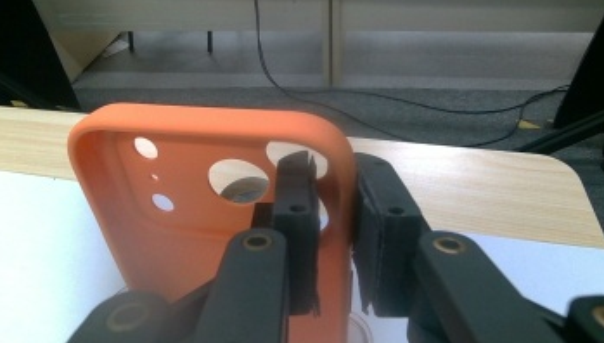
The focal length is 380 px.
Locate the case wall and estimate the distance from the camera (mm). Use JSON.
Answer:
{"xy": [191, 207], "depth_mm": 102}

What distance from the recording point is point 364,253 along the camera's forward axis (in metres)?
0.08

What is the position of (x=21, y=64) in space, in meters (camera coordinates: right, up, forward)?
(-0.921, 0.350, 1.204)

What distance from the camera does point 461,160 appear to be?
0.31 meters

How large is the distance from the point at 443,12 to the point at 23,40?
1.34 metres

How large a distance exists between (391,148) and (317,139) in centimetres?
25.7

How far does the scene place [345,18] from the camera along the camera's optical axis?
4.231 feet

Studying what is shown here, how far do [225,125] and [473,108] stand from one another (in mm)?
1514

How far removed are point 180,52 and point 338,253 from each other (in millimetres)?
1939

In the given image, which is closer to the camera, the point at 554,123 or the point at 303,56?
the point at 554,123

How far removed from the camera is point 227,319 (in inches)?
2.02

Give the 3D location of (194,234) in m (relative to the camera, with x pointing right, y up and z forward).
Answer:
(-0.032, -0.019, 0.112)

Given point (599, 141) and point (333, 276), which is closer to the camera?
point (333, 276)

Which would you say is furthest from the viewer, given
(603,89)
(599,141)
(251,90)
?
(251,90)

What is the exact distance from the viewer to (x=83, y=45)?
175.4 centimetres

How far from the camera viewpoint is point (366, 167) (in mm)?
96

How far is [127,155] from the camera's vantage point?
3.66 inches

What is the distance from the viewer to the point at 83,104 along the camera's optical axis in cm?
159.6
